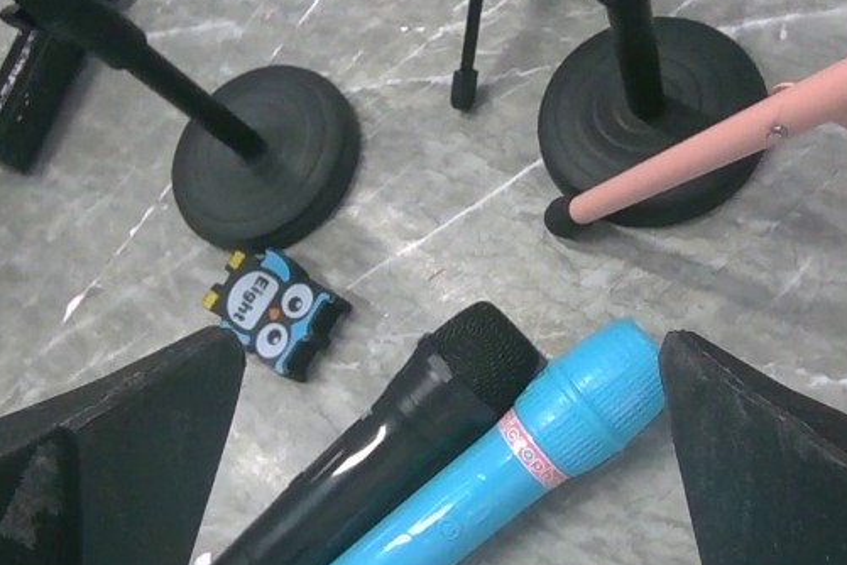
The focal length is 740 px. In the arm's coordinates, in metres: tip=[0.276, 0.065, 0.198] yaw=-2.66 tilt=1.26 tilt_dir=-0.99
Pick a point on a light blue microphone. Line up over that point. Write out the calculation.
Light blue microphone: pixel (592, 401)
Spot straight below the gripper: (573, 441)
Offset right in the picture: about 0.009 m
Offset up in the picture: about 0.015 m
Picture right, in the arm's axes = (cos(yaw), sin(yaw)) = (cos(-2.66), sin(-2.66)) = (-0.886, -0.463)
Picture up, in the arm's axes = (-sin(yaw), cos(yaw)) = (0.463, -0.886)
Move = offset right * picture right + offset up * picture up = 0.009 * (-0.886, -0.463) + 0.015 * (0.463, -0.886) = (-0.001, -0.017) m
Target = tip + move = (0.276, 0.065) + (-0.001, -0.017) = (0.275, 0.048) m
Distance to move = sqrt((-0.001)^2 + (-0.017)^2) = 0.017 m
Lined up before moving (within 0.02 m)? 0.017 < 0.02, so yes
